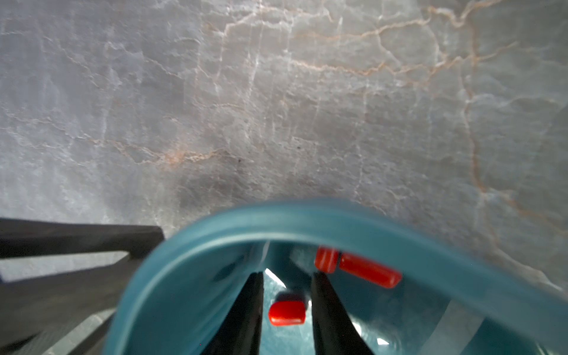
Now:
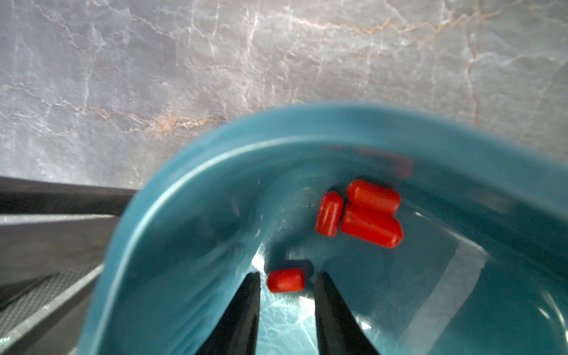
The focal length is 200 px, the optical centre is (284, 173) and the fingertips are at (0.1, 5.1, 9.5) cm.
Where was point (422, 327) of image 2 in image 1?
out of view
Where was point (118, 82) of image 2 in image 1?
[132, 117]
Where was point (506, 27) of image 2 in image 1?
[502, 69]
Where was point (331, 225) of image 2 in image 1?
[329, 263]
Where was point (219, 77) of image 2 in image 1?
[223, 115]
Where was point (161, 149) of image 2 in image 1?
[170, 180]
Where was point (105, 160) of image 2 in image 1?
[120, 189]
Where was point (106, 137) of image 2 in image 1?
[121, 168]
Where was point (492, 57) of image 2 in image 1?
[489, 99]
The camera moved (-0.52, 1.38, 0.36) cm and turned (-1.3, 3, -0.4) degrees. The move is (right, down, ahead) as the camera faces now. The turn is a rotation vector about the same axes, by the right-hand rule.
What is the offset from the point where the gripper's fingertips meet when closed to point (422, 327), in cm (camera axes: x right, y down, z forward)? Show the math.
Same point in image 1: out of view, so can't triangulate
Depth by eye ≈ 8.9 cm
Right of the camera ≈ 6.2 cm
Down from the camera ≈ 6.5 cm
From the fingertips = (right, down, depth) - fingertips = (6.2, 6.5, 8.9) - (0.1, 5.1, 9.5) = (6.1, 1.4, -0.6) cm
Would closing now pinch that exact spot? no
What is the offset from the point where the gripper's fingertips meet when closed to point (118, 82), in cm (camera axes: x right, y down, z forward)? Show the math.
Same point in image 1: (132, 117)
Lens distortion: small
With the camera's turn undone = (132, 117) rotated by (1.3, -3, 0.4) degrees = (114, 108)
Disparity in y = 108 - 82 = 26 px
Pixels from centre = 108 - 173 = -65 px
Depth = (focal length × move down - pixels from centre × move ahead) / disparity = (200 × 1.38 - (-65) × 0.36) / 26 = (276 - (-23.4)) / 26 = 299.4 / 26 = 11.5 cm
Right of the camera ≈ -9.6 cm
Down from the camera ≈ -4.9 cm
From the fingertips = (right, down, depth) - fingertips = (-9.6, -4.9, 11.5) - (0.1, 5.1, 9.5) = (-9.7, -10.0, 2.0) cm
Would closing now pinch that exact spot? no
